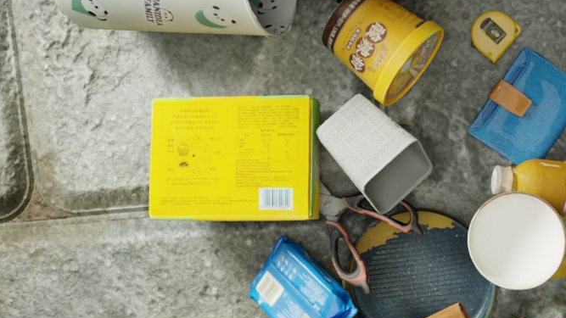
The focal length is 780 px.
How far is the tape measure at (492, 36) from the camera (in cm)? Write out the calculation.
Endpoints: (508, 15), (478, 50)
Real size ≈ 5.9 cm
Size in pixels = √((508 - 478)² + (50 - 15)²) = 46 px
Depth = focal length × real size / size in pixels = 780 × 5.9 / 46 = 100.0 cm
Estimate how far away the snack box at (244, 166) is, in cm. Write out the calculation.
Endpoints: (150, 158), (318, 158)
Real size ≈ 21.5 cm
Size in pixels = 318 - 150 = 168 px
Depth = focal length × real size / size in pixels = 780 × 21.5 / 168 = 99.8 cm
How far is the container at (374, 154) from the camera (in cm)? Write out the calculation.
Endpoints: (339, 109), (411, 191)
Real size ≈ 13.7 cm
Size in pixels = √((411 - 339)² + (191 - 109)²) = 109 px
Depth = focal length × real size / size in pixels = 780 × 13.7 / 109 = 98.0 cm
